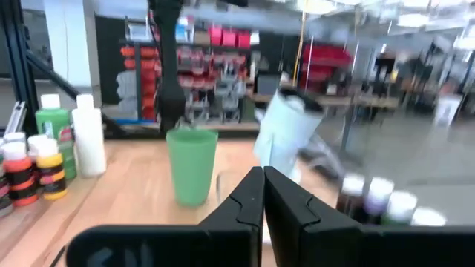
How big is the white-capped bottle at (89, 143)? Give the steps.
Actual span ~ 16.6 cm
Opposite edges: (84, 94), (93, 176)
Span in the image = sqrt((93 - 84)**2 + (176 - 94)**2) = 82 px
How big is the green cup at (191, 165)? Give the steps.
Actual span ~ 13.6 cm
Opposite edges: (191, 129), (191, 205)
Span in the image = 205 - 129 = 76 px
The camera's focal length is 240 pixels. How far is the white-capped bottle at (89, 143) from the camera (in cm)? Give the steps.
Distance = focal length * actual span / span in the image = 240 * 16.6 / 82 = 48.6 cm
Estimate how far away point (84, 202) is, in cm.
41.4
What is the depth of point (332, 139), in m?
3.55
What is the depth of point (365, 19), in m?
4.62
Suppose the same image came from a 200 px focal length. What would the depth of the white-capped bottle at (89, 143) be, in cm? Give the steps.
Distance = focal length * actual span / span in the image = 200 * 16.6 / 82 = 40.5 cm
